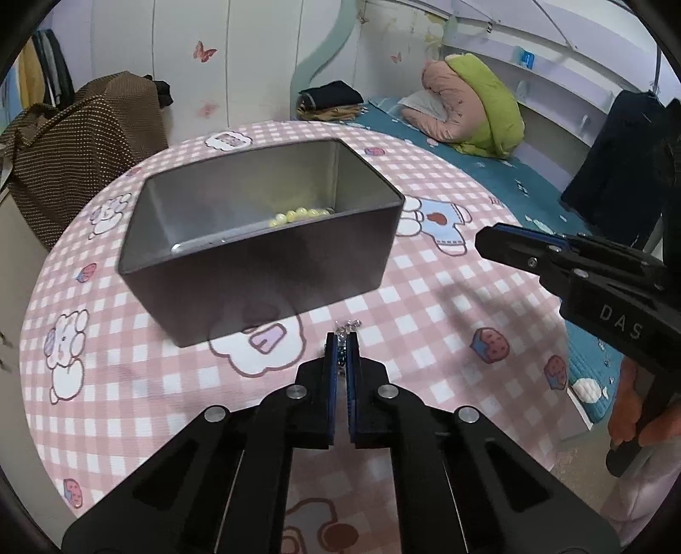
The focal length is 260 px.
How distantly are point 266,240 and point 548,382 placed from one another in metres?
0.20

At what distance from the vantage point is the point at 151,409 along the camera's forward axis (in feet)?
0.34

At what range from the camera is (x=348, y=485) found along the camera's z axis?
0.307 ft

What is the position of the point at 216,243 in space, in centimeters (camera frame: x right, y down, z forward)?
(-4.9, -1.2, 9.5)

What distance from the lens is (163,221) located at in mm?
155

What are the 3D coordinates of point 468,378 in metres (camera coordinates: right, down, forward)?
(0.077, 0.063, 0.135)

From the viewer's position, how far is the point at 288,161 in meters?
0.17

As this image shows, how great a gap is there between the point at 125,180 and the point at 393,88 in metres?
1.81

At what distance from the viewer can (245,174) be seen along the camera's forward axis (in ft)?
0.55

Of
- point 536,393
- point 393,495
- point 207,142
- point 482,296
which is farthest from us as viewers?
point 207,142

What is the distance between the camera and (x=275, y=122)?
1.262 ft

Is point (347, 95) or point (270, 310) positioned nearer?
point (270, 310)

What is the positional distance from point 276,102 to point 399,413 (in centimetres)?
162.0

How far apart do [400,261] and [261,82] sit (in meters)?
1.48

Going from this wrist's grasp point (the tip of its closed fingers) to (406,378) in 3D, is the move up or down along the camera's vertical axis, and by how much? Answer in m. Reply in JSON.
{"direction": "down", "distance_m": 0.023}

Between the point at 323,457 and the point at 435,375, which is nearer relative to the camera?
the point at 323,457

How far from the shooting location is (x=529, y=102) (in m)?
1.01

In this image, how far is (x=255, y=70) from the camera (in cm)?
103.8

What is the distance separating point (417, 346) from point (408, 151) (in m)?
0.30

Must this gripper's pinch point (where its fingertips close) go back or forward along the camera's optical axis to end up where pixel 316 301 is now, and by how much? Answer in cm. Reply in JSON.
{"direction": "forward", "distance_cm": 2.3}

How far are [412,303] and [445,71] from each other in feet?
4.97

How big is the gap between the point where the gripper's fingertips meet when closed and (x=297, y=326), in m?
0.03

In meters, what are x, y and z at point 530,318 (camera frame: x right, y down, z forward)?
(0.150, 0.035, 0.166)

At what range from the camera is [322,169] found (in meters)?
0.19

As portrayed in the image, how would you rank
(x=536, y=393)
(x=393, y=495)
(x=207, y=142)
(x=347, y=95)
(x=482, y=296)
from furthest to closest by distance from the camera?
1. (x=347, y=95)
2. (x=207, y=142)
3. (x=482, y=296)
4. (x=536, y=393)
5. (x=393, y=495)

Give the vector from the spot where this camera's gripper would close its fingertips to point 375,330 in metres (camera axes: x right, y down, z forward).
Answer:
(0.021, -0.001, 0.023)

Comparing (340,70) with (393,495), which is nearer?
(393,495)
